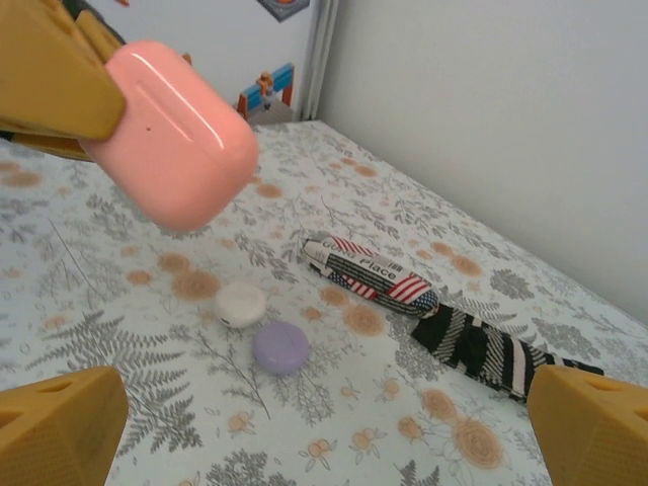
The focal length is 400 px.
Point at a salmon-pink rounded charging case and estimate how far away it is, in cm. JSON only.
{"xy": [180, 152], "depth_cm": 12.0}
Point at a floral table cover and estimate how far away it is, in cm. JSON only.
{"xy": [102, 288], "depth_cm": 37.5}
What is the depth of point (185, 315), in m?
0.369
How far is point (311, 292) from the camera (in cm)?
42.9
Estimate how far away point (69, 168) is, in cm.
52.8
